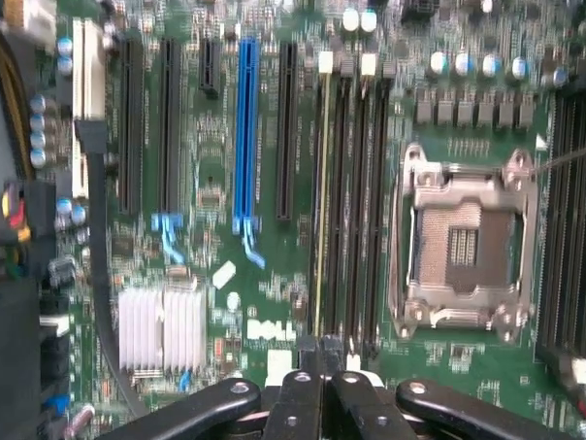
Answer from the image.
In camera coordinates, point column 197, row 74 has a depth of 20 cm.
The estimated depth of point column 4, row 254 from the camera is 17 cm.
Along the camera's viewing axis, point column 419, row 233 is 20 cm out.
Measured in 3D, the distance from point column 193, row 257 to point column 419, row 233 is 12 cm.
Point column 388, row 335 sits 21 cm from the camera.
The segment joining point column 562, row 320 and point column 197, row 74 has a length of 23 cm.
